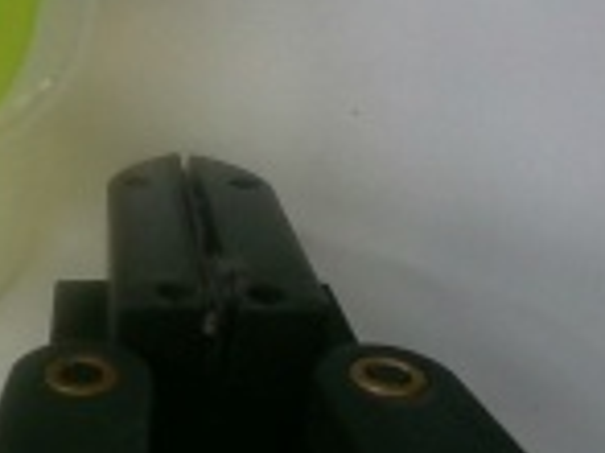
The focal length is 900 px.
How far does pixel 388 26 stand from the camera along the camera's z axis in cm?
16.5

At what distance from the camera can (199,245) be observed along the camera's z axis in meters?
0.089

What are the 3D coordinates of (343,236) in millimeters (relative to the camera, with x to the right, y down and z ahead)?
(6, 2, 147)

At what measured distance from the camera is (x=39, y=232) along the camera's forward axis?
14.5 cm

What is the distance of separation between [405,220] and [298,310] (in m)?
0.072

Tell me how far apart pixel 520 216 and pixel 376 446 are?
0.089 meters

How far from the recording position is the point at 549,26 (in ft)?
0.544

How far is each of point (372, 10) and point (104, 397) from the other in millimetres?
115

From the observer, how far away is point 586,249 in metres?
0.147

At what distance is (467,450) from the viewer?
67mm

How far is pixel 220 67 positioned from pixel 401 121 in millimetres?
33

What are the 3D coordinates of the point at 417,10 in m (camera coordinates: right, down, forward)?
(0.020, -0.039, 0.167)

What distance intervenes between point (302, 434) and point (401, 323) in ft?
0.209

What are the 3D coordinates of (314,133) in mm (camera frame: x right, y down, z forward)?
(1, -16, 155)

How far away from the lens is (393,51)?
0.536 feet

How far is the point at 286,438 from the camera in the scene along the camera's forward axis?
0.081 m

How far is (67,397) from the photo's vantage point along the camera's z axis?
0.067 meters
